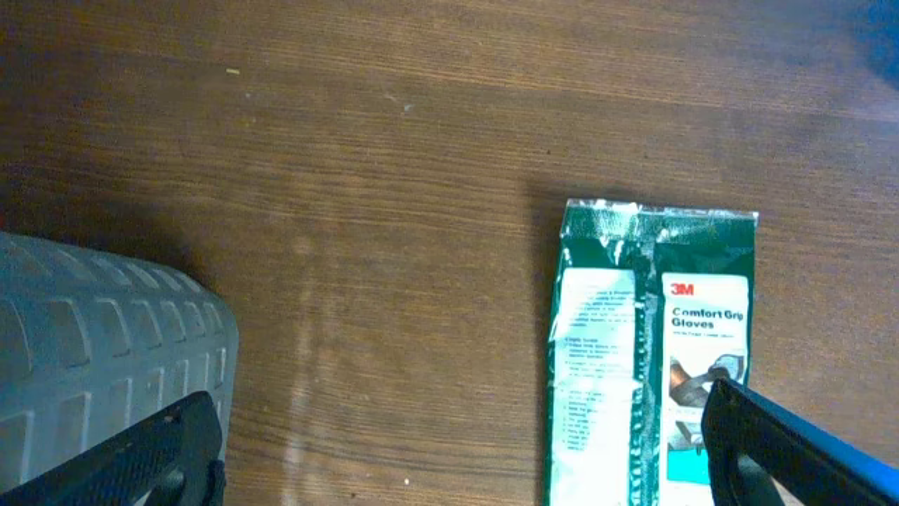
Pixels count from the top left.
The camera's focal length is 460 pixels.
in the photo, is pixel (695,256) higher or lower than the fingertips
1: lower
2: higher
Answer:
2
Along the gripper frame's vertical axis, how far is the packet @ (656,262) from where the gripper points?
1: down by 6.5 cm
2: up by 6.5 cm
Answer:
1
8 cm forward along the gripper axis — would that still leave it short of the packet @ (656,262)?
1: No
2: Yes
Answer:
2
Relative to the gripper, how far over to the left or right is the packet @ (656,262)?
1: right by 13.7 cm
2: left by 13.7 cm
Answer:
1
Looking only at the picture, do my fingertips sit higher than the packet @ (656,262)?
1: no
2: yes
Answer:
1
